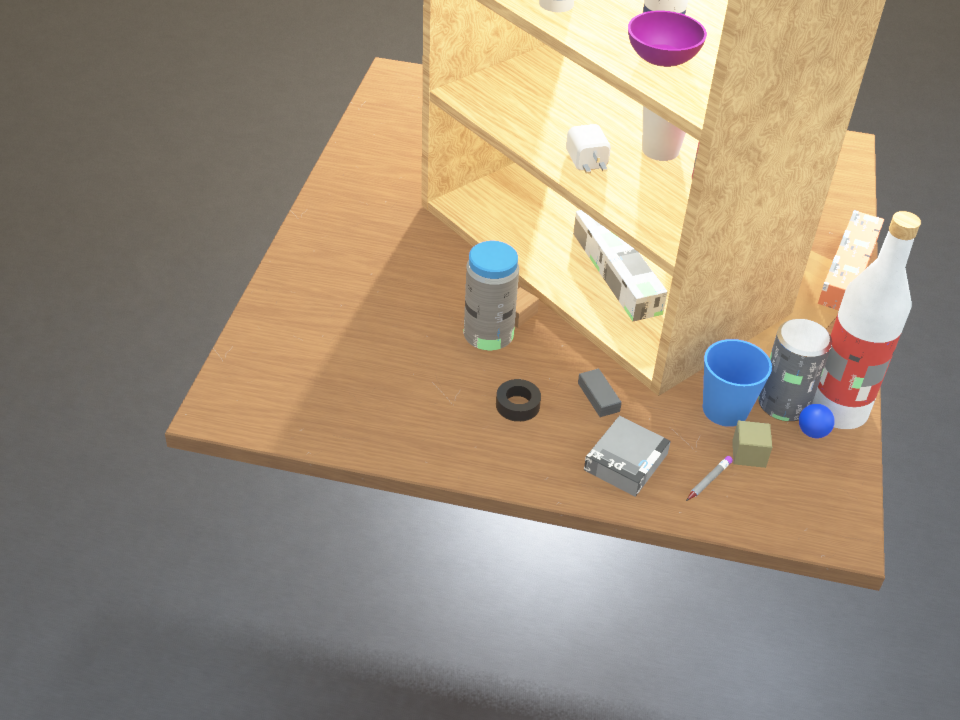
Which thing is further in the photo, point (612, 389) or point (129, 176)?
point (129, 176)

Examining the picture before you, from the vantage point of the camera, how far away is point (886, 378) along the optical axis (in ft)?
8.34

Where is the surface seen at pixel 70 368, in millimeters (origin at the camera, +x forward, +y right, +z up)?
(2461, -833, -17)

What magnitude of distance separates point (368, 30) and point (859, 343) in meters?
2.39

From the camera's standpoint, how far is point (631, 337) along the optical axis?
5.239 ft

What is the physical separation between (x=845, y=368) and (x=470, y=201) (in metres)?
0.62

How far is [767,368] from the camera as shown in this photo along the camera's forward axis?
1477 mm

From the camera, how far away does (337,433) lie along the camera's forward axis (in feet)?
4.85

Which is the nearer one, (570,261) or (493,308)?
(493,308)

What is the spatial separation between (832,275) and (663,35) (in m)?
0.47

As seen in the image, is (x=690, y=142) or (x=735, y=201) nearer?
(x=735, y=201)

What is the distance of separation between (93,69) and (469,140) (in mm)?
1879

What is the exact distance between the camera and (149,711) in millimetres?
1924

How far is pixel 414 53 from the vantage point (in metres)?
3.40

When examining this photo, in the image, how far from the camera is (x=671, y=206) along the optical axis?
149.2 cm

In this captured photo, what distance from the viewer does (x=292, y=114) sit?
3156mm

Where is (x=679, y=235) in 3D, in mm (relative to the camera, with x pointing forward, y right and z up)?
(1451, 239, 149)

